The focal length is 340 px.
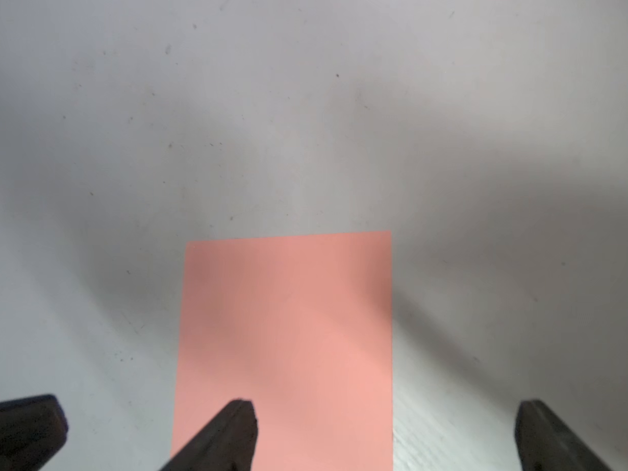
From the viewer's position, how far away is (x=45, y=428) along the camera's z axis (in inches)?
5.21

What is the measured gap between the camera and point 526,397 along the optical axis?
11.0 centimetres

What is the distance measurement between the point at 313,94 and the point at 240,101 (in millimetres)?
46

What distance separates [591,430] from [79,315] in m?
0.272

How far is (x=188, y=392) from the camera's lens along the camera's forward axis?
0.629 feet

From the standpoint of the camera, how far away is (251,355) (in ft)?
0.569

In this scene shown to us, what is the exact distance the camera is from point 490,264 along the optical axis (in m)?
0.120

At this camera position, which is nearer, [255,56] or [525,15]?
[525,15]

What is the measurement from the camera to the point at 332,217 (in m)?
0.158

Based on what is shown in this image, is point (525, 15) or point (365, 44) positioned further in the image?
point (365, 44)

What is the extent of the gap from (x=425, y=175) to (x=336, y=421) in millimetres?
103

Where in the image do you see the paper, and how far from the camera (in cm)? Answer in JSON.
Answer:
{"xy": [295, 352], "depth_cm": 16.1}

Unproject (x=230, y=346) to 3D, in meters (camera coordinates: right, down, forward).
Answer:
(-0.038, 0.050, 0.181)

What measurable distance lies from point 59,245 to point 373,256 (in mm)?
221

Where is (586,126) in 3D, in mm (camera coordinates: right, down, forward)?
(98, -37, 106)

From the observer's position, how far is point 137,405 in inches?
8.26

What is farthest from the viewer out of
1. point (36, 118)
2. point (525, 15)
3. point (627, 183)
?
point (36, 118)

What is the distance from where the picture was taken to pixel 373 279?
0.144 metres
